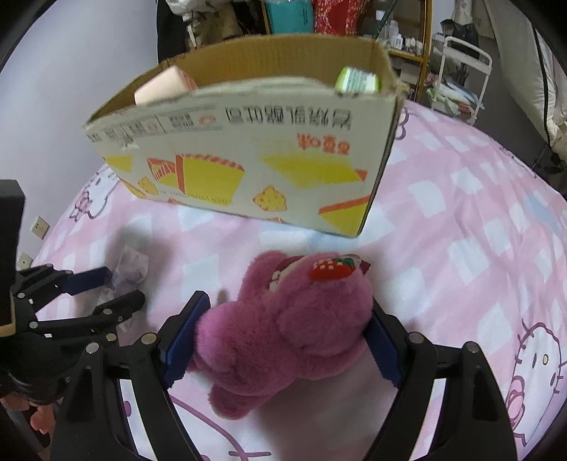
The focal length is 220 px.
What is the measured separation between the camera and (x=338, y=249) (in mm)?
156

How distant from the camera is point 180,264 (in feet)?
0.542

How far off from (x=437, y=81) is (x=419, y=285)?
0.838 meters

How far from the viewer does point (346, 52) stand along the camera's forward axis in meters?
0.140

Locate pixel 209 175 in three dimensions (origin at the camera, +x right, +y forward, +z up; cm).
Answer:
(-4.8, 13.6, 4.0)

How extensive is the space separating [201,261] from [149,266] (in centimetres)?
5.5

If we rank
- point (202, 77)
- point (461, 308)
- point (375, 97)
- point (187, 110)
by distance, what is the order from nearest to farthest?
point (375, 97) < point (187, 110) < point (461, 308) < point (202, 77)

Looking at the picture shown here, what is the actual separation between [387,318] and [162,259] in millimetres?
175

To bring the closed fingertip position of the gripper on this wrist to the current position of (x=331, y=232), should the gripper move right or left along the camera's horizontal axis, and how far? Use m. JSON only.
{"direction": "right", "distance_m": 0.036}

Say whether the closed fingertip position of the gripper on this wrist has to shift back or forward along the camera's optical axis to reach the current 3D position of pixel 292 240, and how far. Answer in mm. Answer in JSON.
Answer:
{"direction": "forward", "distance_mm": 34}

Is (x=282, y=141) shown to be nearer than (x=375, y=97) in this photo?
No

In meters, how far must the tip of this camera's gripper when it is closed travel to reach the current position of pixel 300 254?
0.038

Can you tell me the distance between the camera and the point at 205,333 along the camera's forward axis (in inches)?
3.34

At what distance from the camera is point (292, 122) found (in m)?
0.085

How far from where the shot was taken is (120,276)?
164 mm

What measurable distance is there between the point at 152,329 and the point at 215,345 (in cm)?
9.9

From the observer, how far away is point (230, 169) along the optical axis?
12.5 centimetres

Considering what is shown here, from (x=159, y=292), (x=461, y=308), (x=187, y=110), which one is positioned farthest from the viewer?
(x=159, y=292)

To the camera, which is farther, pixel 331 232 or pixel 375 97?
pixel 331 232

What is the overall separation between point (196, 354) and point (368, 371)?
0.335 feet

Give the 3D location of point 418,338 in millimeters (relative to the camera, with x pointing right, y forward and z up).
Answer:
(56, 69, -42)

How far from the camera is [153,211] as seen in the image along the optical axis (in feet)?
0.650

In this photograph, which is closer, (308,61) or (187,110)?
(187,110)

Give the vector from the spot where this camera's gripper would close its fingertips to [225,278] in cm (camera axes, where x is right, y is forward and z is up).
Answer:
(-4.2, 2.5, 0.5)

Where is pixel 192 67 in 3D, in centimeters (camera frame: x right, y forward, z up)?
(-10.5, 18.5, 19.8)

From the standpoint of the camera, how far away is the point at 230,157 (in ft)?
0.377

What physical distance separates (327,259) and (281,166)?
5.4cm
